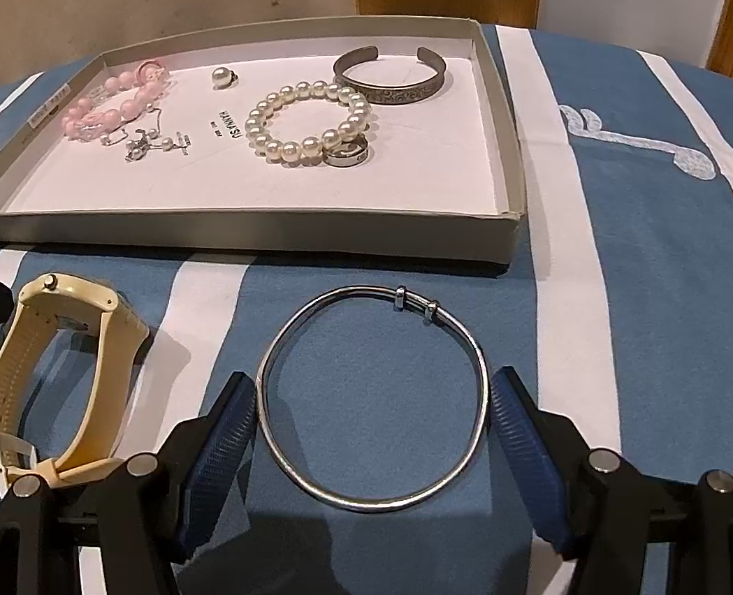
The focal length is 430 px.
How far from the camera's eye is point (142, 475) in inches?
2.76

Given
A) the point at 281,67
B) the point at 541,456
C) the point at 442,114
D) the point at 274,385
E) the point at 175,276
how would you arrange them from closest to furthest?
1. the point at 541,456
2. the point at 274,385
3. the point at 175,276
4. the point at 442,114
5. the point at 281,67

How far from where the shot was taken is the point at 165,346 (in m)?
0.141

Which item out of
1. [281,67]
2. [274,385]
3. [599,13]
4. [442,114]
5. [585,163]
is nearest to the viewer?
[274,385]

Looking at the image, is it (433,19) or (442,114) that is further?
(433,19)

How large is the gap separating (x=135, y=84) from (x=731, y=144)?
0.436 metres

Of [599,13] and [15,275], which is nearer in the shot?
[15,275]

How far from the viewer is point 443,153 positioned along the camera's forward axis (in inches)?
7.52

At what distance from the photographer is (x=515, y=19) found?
1.002 feet

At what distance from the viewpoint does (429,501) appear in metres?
0.109

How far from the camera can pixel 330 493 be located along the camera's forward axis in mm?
111

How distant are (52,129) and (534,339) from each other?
0.328m

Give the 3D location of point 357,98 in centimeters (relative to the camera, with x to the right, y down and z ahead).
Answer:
(-0.5, -10.4, 21.1)

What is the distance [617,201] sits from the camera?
0.169m

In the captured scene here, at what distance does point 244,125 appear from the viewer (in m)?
0.215

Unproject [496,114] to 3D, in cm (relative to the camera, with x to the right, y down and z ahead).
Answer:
(6.1, -8.5, 18.4)

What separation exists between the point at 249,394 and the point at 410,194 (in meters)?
0.105

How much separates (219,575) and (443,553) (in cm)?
6.2

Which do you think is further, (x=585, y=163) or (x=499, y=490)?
(x=585, y=163)

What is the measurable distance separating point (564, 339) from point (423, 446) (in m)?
0.060

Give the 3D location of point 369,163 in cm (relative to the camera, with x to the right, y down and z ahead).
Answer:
(0.1, -6.1, 18.9)

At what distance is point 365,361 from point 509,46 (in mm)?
268

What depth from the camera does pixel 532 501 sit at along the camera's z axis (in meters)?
0.079
